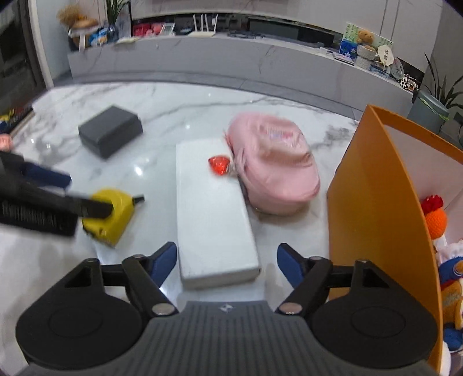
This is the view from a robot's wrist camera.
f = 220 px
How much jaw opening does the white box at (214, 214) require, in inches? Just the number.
2.2
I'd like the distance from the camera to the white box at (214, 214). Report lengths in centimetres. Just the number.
16.9
